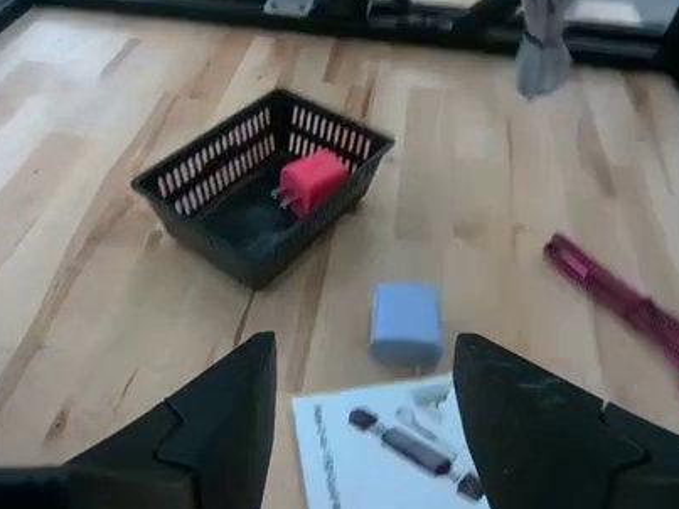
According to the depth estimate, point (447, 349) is 34.1 centimeters from the camera.
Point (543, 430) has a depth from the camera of 7.2 centimeters.
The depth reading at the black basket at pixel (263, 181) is 43.7 centimeters.
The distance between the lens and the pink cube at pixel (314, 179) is 39.2 centimeters.
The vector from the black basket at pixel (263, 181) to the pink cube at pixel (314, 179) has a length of 6.2 centimeters.
